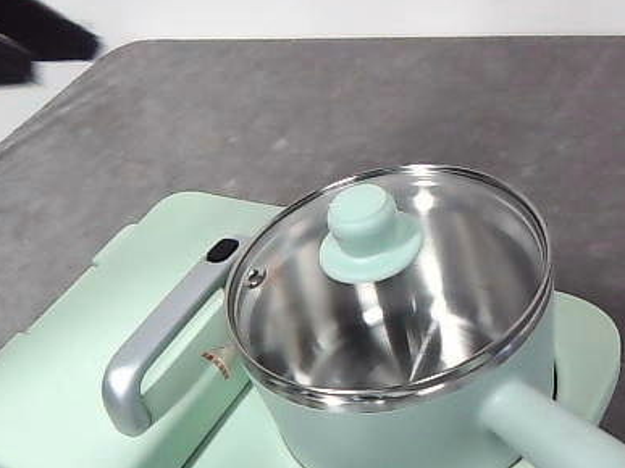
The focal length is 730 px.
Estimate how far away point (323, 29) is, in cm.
85.6
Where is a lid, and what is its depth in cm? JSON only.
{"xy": [394, 284], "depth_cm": 32.7}
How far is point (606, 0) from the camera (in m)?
0.66
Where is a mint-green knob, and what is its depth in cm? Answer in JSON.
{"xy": [373, 241], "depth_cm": 32.4}
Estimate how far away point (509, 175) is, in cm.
58.6
